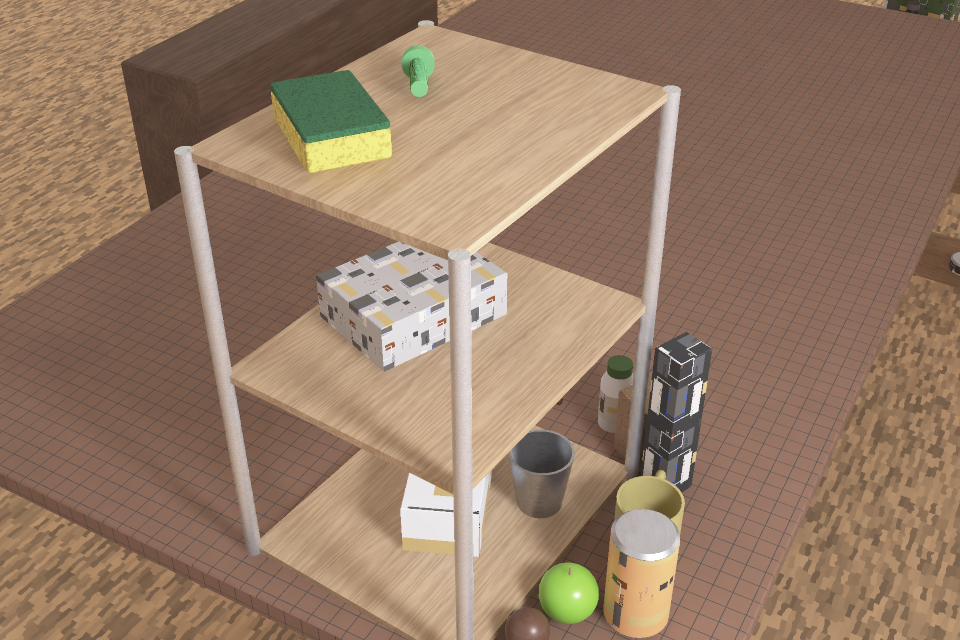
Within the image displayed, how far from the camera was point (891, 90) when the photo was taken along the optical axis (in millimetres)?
2151

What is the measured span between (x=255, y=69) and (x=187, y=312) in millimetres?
817

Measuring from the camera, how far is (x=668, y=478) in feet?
4.114

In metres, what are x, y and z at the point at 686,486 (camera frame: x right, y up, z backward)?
(0.236, -0.190, -1.289)

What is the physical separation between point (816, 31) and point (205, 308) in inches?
69.74

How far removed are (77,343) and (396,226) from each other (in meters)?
0.838

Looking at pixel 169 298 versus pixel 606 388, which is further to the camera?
pixel 169 298

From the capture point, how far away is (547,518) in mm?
1246

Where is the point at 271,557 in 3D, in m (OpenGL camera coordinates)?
(-0.223, -0.254, -1.207)

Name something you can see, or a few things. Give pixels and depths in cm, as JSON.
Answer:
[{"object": "box", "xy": [403, 301], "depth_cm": 108.0}, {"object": "bolt", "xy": [418, 68], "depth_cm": 101.0}]

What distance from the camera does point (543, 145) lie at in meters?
0.941

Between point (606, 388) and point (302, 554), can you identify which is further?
point (606, 388)

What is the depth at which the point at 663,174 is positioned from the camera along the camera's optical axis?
3.515ft

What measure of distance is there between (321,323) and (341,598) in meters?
0.285

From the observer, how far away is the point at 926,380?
8.733ft

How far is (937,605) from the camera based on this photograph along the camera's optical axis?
2.126m

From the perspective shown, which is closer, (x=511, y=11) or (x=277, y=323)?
(x=277, y=323)

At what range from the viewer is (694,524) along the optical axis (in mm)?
1250
